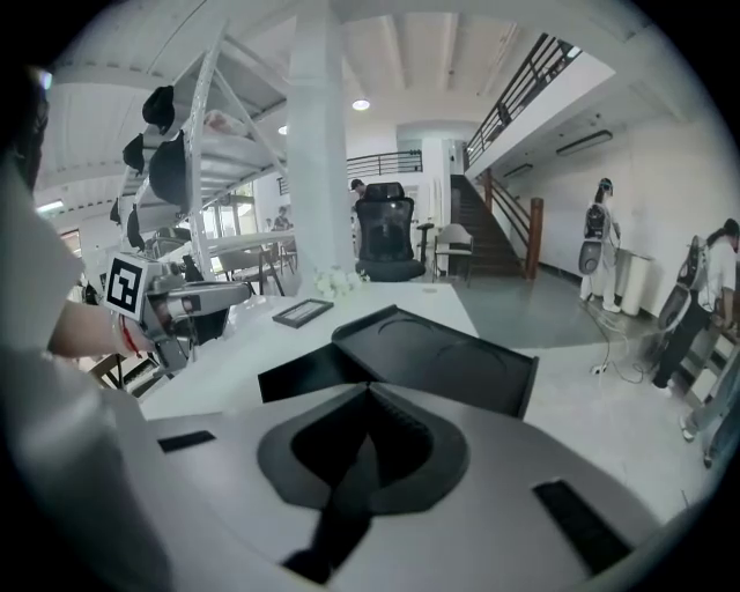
| point (402, 334)/point (301, 271) closer to camera | Point (402, 334). |
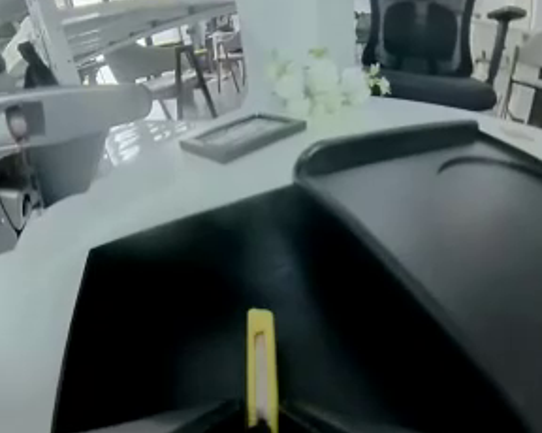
| point (232, 147)/point (435, 234) closer to camera | Point (435, 234). |
